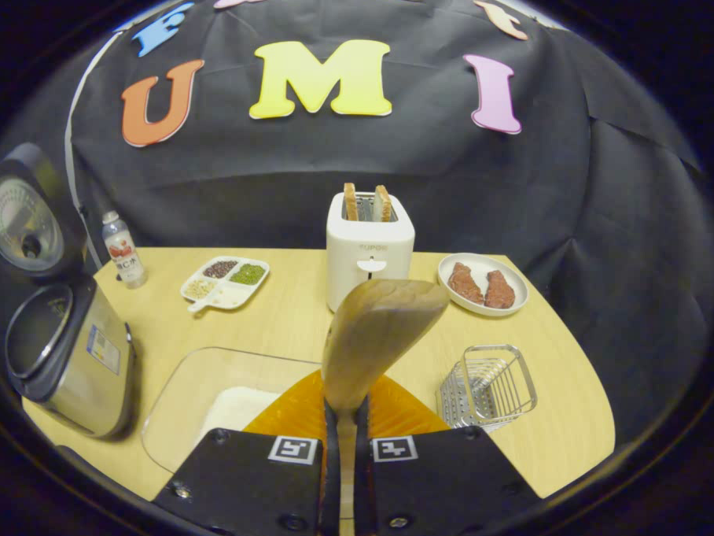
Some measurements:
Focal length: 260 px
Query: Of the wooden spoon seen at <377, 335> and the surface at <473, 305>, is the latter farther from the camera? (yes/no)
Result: yes
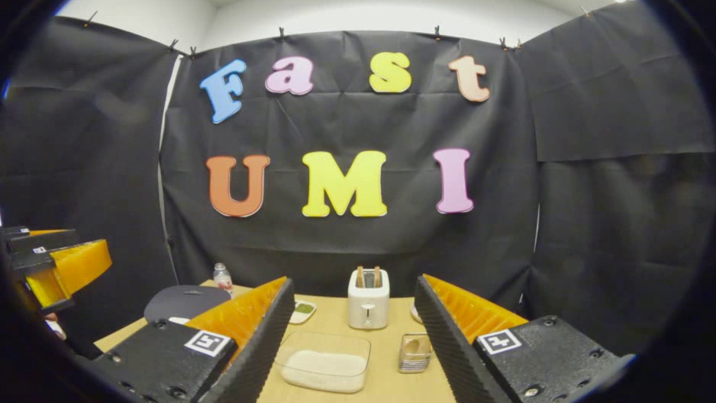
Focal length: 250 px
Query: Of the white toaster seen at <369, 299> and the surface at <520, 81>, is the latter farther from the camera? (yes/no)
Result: yes
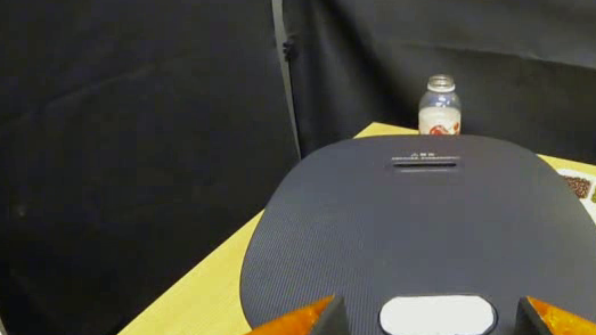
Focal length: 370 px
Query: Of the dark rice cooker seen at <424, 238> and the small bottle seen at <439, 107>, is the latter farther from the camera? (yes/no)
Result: yes
